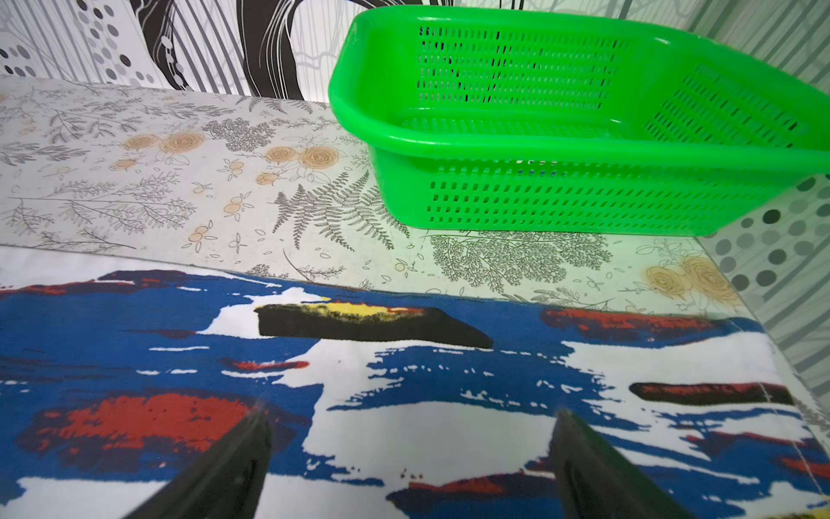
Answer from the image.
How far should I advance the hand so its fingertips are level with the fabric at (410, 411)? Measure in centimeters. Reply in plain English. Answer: Counting only the direction the gripper points, the fabric at (410, 411) is ahead of the jaw tips by 4.7 centimeters.
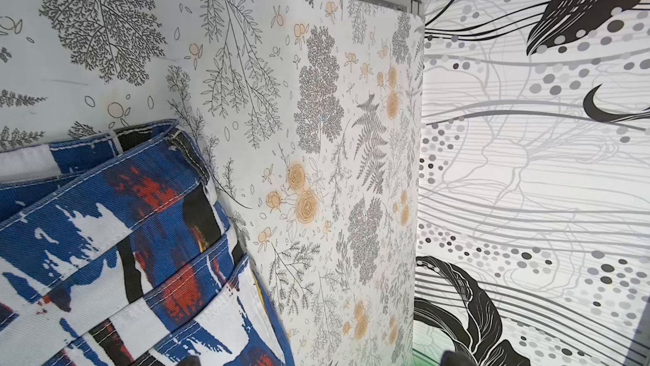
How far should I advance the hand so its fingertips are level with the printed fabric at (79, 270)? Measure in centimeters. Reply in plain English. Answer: Counting only the direction the gripper points, the printed fabric at (79, 270) is ahead of the jaw tips by 7.2 centimeters.
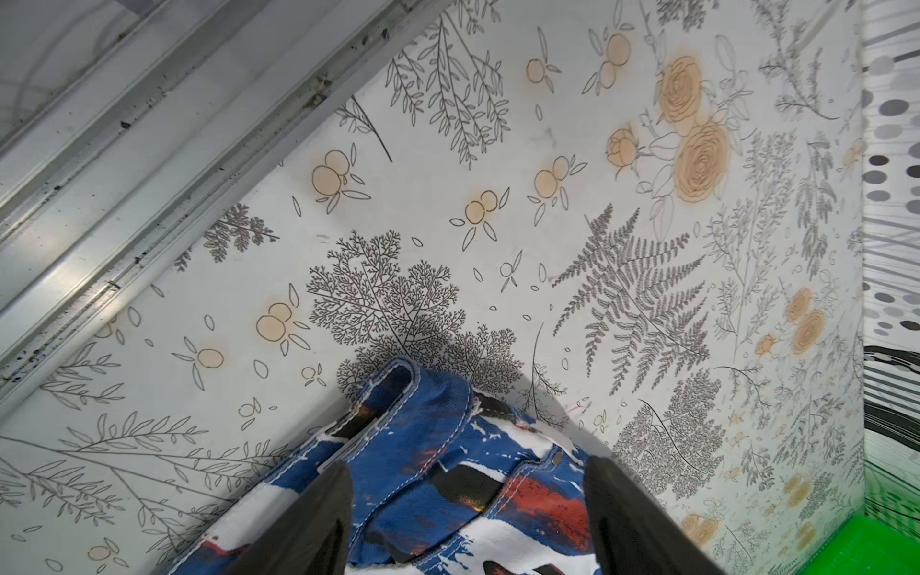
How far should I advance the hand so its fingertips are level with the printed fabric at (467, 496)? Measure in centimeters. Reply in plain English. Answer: Counting only the direction the gripper points, the printed fabric at (467, 496) is ahead of the jaw tips by 5.4 centimeters.
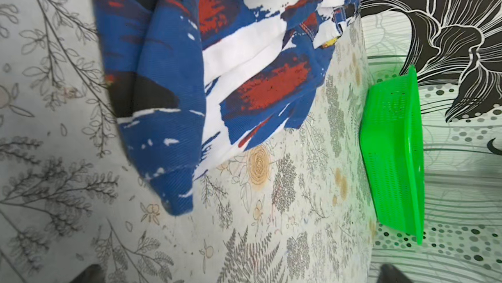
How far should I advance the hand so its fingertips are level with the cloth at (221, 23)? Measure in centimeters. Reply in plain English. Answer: Counting only the direction the gripper points, the cloth at (221, 23) is ahead of the jaw tips by 14.1 centimeters.
